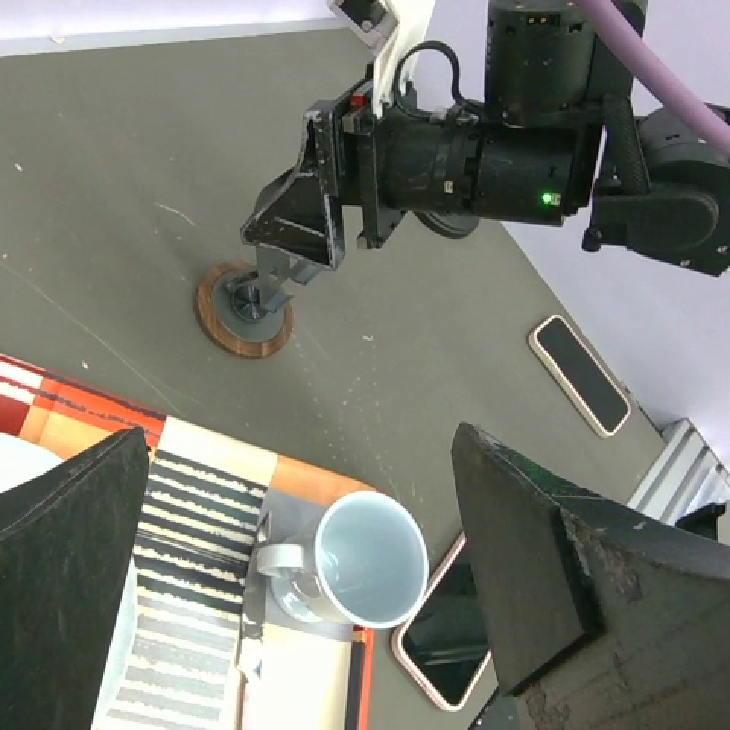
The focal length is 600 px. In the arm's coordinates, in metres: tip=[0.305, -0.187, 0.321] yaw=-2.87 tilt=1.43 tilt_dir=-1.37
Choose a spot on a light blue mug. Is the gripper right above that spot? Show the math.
Light blue mug: pixel (355, 569)
Where the gripper would land: (102, 609)
Offset right in the picture ≈ 0.169 m
Offset up in the picture ≈ 0.035 m
Picture right, in the arm's axes = (cos(yaw), sin(yaw)) = (cos(-2.87), sin(-2.87)) = (-0.963, -0.268)
Picture up, in the arm's axes = (-sin(yaw), cos(yaw)) = (0.268, -0.963)
Move = offset right × picture right + offset up × picture up = 0.169 × (-0.963, -0.268) + 0.035 × (0.268, -0.963) = (-0.153, -0.079) m
Target = tip + move = (0.305, -0.187) + (-0.153, -0.079) = (0.152, -0.266) m
Distance to move = √((-0.153)² + (-0.079)²) = 0.172 m
Lined up (within 0.02 m)? 0.172 ≥ 0.02, so no
